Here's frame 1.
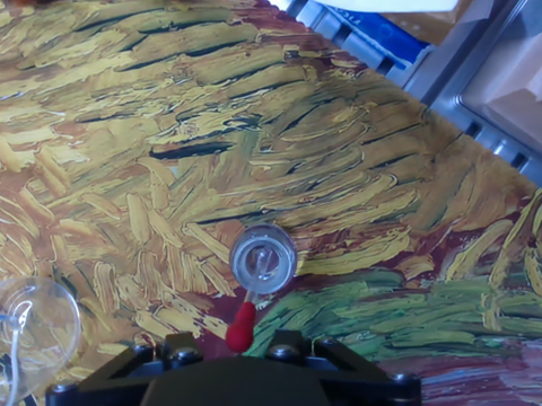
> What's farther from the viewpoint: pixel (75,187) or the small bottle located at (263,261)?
pixel (75,187)
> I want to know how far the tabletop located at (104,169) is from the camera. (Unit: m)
0.388
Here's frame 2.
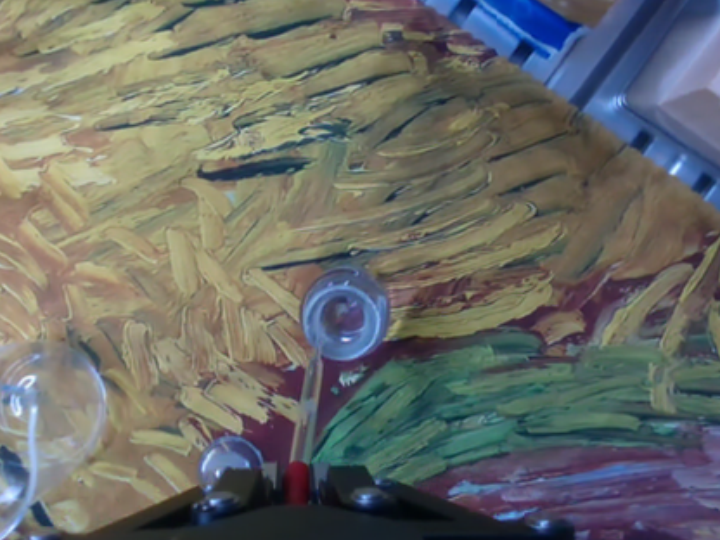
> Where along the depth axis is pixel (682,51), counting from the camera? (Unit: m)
0.419
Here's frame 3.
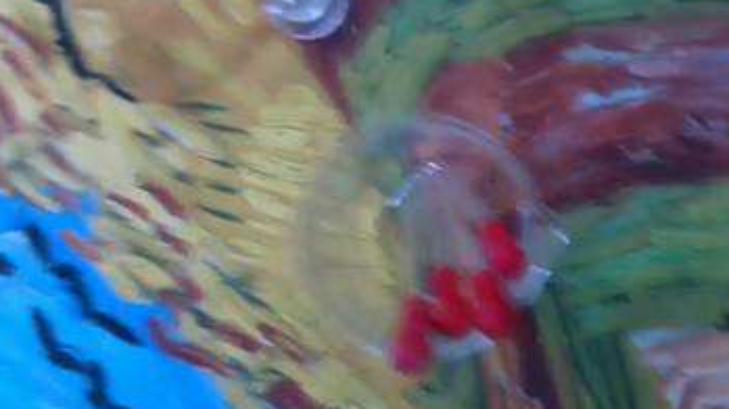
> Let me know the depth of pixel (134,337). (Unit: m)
0.454
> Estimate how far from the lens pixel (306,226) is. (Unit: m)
0.439
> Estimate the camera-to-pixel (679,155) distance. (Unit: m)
0.404
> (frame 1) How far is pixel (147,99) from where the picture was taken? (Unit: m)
0.386
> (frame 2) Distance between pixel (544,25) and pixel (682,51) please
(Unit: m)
0.077
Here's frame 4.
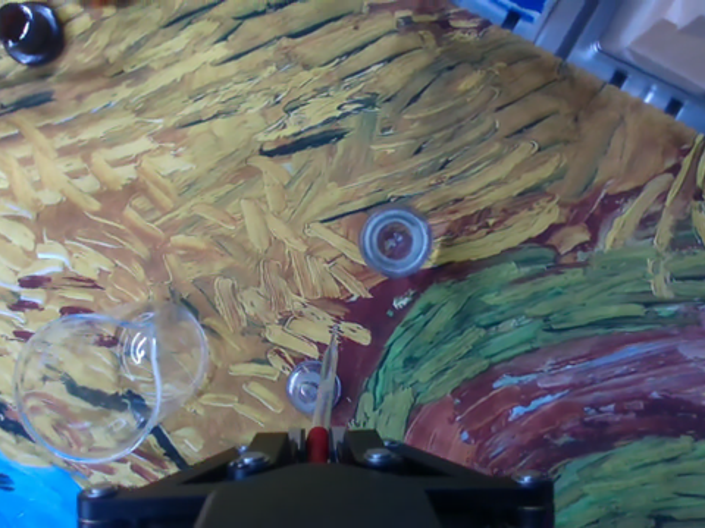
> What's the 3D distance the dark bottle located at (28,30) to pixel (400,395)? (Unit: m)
0.359
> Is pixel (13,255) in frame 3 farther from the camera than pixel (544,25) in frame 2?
Yes.
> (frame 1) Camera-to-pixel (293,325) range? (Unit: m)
0.388
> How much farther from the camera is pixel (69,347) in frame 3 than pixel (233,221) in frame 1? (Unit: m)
0.074
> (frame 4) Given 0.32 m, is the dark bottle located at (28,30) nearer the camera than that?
No.
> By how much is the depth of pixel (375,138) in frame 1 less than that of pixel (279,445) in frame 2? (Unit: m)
0.059
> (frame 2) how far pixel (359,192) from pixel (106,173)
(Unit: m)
0.143
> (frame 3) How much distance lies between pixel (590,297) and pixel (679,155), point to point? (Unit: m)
0.075
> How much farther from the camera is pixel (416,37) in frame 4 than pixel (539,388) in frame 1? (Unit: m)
0.062
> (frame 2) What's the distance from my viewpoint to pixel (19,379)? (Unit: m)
0.440
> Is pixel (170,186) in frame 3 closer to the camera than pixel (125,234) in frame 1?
No.
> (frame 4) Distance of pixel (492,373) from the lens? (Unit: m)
0.455
